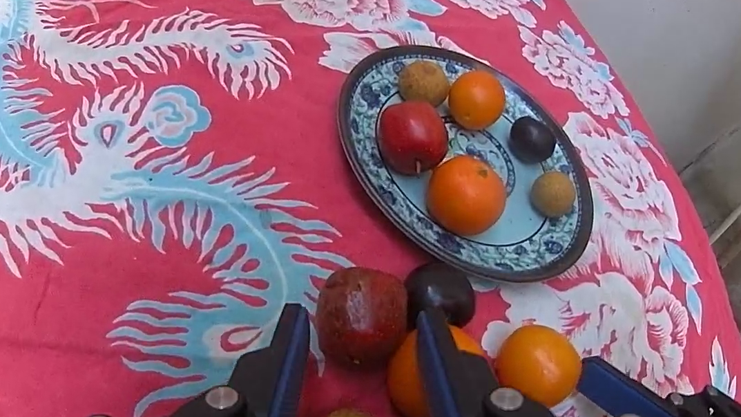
> Rejecting the object shown lower in the frame, which of the red apple or the dark red fruit near <361, 314> would be chosen?
The red apple
> If an object sitting exactly at the photo's centre swapped places with the blue-patterned plate near <516, 271>, which way would the blue-patterned plate near <516, 271> move, right or left?
Left
